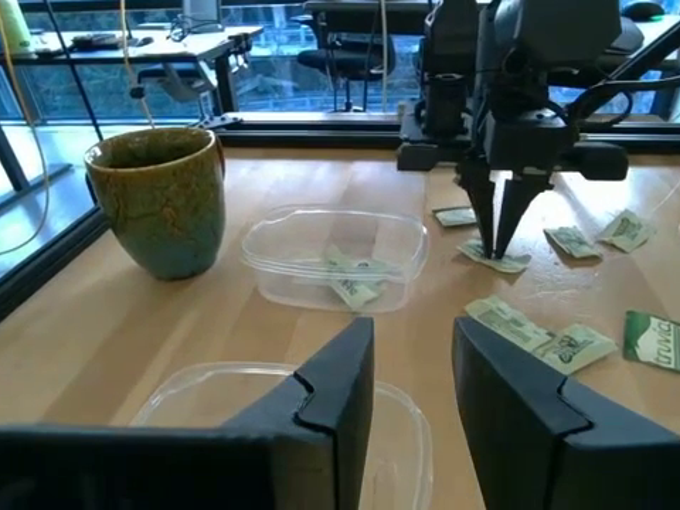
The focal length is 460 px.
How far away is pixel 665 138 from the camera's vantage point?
591 millimetres

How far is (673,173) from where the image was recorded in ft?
1.785

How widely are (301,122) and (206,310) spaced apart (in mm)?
428

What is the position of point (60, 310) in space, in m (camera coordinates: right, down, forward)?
(-0.230, 0.046, 0.384)

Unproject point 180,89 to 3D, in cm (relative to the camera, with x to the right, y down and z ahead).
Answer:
(-83.1, -86.2, 243.1)

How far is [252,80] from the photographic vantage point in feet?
10.254

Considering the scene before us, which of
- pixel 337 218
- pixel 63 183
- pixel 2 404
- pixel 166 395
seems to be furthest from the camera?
pixel 63 183

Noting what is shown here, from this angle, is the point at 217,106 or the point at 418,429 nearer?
the point at 418,429

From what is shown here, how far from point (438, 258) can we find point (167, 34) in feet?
7.332

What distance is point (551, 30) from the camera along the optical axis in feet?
0.893

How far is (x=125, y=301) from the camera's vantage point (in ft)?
1.285

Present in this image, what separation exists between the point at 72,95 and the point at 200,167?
11.743 feet

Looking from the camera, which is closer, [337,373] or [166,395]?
[337,373]

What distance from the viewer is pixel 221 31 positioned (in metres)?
2.295

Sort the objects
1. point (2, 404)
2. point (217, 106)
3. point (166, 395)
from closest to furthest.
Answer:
point (166, 395) → point (2, 404) → point (217, 106)

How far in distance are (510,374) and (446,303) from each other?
297 millimetres

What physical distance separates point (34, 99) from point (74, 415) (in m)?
3.859

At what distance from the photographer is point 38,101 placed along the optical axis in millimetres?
3359

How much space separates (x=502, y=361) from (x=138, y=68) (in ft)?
8.250

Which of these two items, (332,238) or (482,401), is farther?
(332,238)

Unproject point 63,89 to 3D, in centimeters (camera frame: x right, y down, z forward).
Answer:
(-194.0, -115.7, 327.7)

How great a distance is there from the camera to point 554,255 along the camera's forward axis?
1.346ft

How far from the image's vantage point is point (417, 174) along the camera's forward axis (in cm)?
57.8
